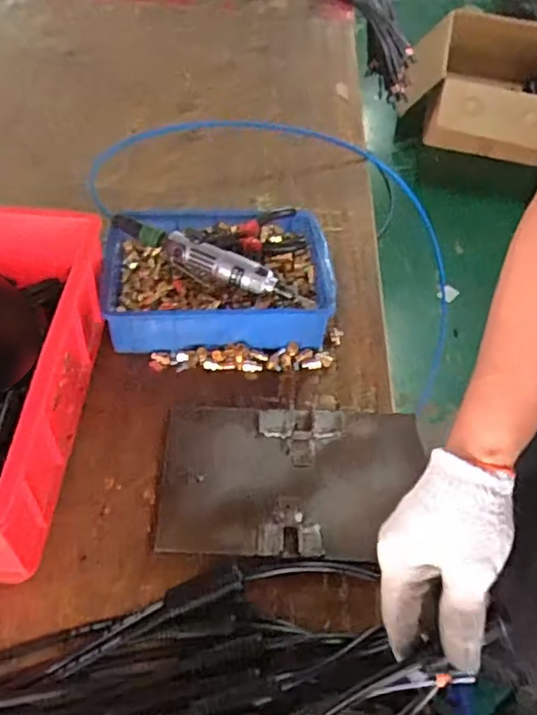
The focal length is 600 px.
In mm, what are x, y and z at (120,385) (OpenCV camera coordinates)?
(-183, 34, 733)

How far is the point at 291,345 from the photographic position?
0.77m

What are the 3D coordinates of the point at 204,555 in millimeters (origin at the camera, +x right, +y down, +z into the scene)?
(-64, 196, 603)

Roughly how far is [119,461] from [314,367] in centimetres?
27.0

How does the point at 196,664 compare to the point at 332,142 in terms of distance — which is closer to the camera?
the point at 196,664

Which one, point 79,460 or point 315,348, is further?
point 315,348

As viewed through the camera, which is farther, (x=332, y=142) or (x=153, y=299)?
(x=332, y=142)

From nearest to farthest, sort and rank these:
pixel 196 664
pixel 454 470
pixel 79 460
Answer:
pixel 454 470 < pixel 196 664 < pixel 79 460

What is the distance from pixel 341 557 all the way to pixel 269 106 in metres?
0.92

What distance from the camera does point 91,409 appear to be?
0.70 meters

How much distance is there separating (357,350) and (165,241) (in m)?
0.30

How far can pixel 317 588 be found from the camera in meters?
0.60

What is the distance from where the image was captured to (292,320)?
2.402 ft

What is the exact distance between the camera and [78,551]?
2.007ft

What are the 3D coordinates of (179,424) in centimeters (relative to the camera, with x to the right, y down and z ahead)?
(-10.1, 7.6, 67.8)

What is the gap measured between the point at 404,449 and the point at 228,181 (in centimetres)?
54.8

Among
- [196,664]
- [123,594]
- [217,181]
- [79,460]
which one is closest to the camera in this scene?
[196,664]

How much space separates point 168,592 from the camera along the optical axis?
57.6 cm

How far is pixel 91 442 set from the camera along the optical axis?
2.234 feet

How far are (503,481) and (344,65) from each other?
3.517 ft

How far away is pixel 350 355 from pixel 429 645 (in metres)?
0.42

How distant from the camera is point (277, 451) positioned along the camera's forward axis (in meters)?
0.69

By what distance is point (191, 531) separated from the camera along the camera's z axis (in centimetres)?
61.5
